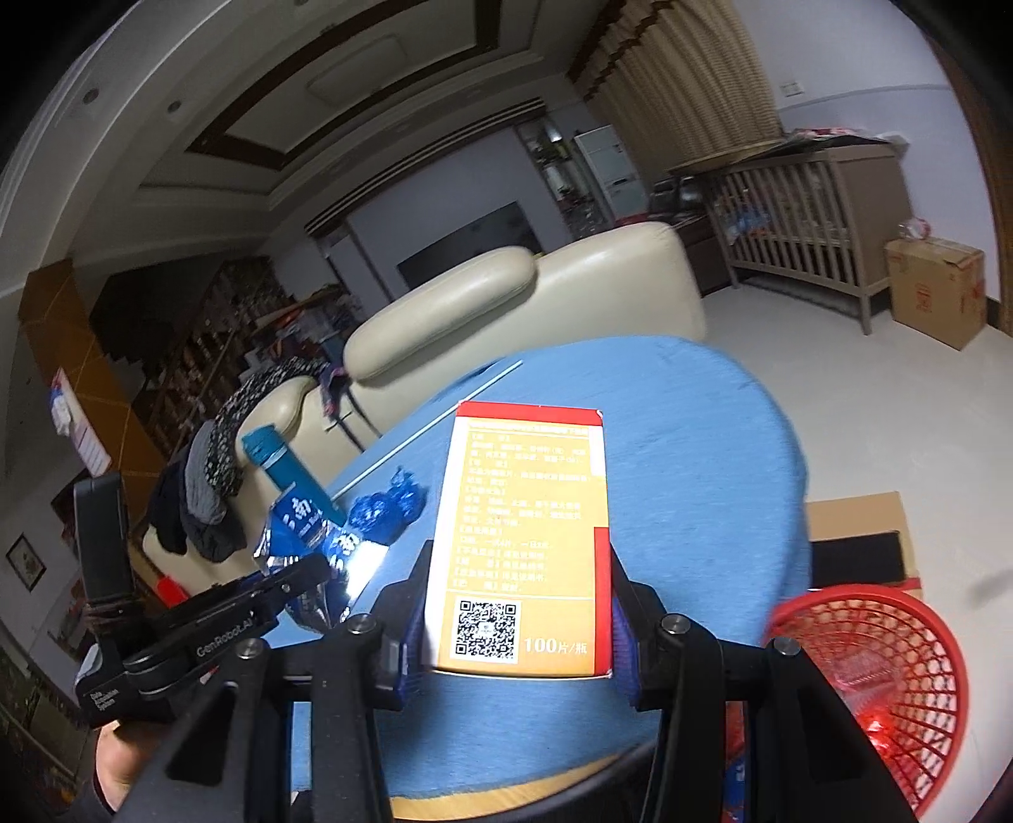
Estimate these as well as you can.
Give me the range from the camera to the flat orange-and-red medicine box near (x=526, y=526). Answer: 10 cm
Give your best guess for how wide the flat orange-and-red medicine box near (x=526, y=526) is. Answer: 5 cm
